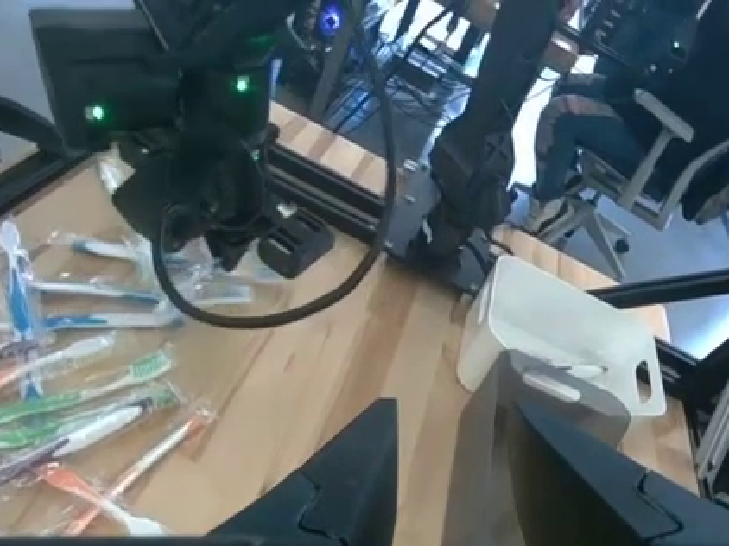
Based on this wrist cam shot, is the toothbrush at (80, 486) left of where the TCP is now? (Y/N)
Y

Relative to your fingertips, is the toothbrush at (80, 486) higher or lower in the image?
Lower

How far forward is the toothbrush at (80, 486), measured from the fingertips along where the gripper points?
19.8 cm

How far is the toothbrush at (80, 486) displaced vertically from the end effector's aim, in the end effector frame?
Down 16.7 cm

